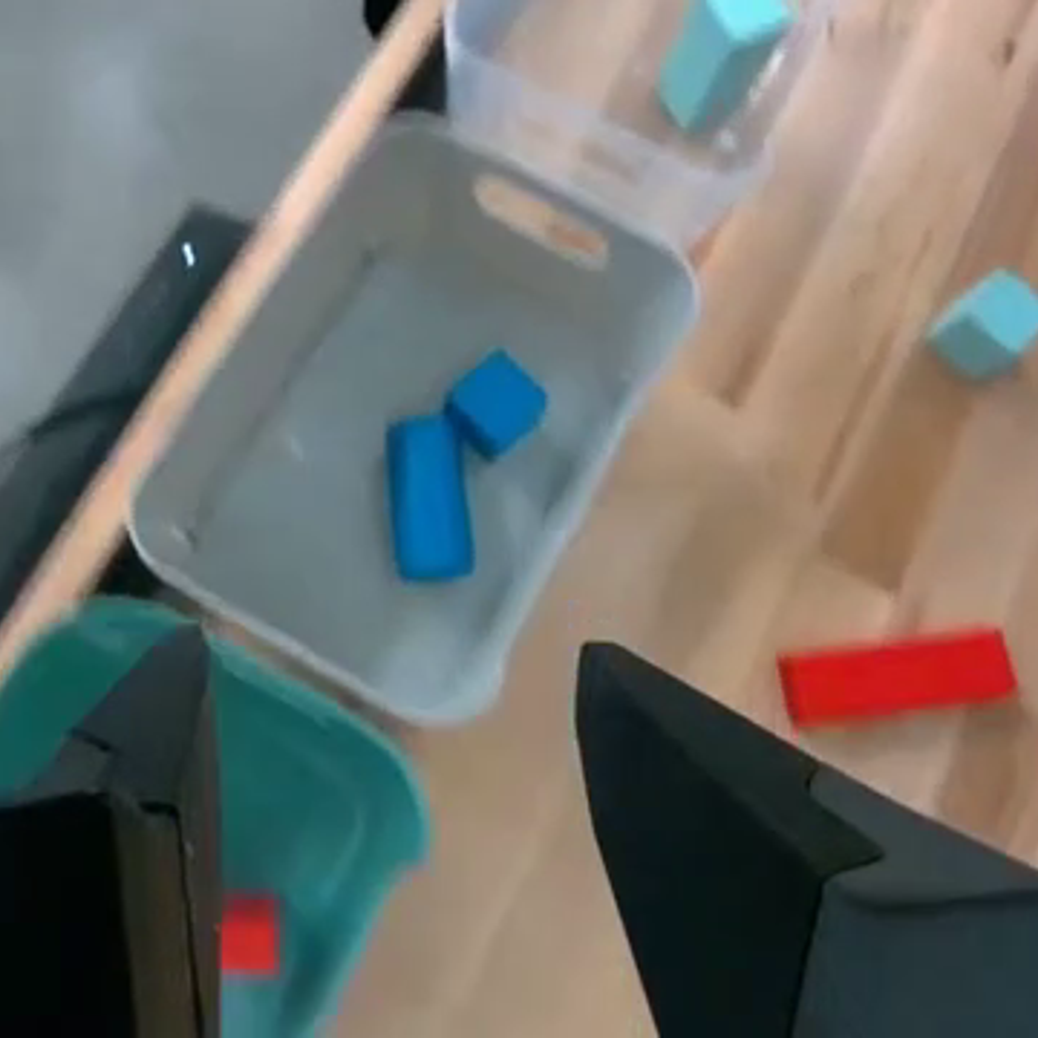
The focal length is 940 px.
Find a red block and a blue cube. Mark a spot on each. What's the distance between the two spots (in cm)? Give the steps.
Red block: pixel (854, 681), depth ≈ 36.7 cm
Blue cube: pixel (981, 335), depth ≈ 39.2 cm
Difference across the image ≈ 15.7 cm
Depth difference = 39.2 - 36.7 = 2.5 cm
Total distance = √(difference across the image² + depth difference²) = √(15.7² + 2.5²) = 15.9 cm
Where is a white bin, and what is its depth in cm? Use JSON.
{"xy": [419, 286], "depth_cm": 41.2}
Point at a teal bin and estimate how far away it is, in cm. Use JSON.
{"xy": [321, 794], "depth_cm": 36.1}
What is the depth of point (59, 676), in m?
0.327
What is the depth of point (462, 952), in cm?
35.0
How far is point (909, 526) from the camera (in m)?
0.396
